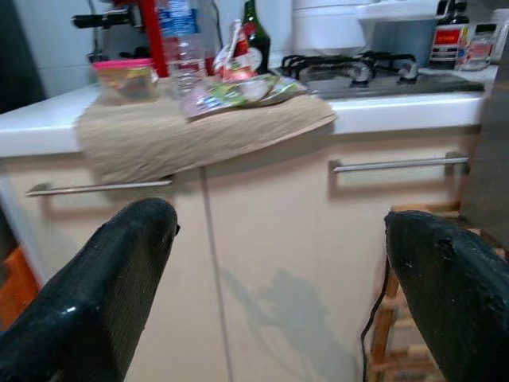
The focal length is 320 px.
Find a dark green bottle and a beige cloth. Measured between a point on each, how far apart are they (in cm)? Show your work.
Dark green bottle: pixel (258, 39), depth ≈ 76.6 cm
Beige cloth: pixel (141, 142), depth ≈ 42.5 cm
Gap in the image plane ≈ 33.8 cm
Depth gap = 76.6 - 42.5 = 34.1 cm
Total distance = √(gap in the image plane² + depth gap²) = √(33.8² + 34.1²) = 48.0 cm
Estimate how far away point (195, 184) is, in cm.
47.2
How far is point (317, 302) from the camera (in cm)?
57.7
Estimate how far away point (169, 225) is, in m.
0.095
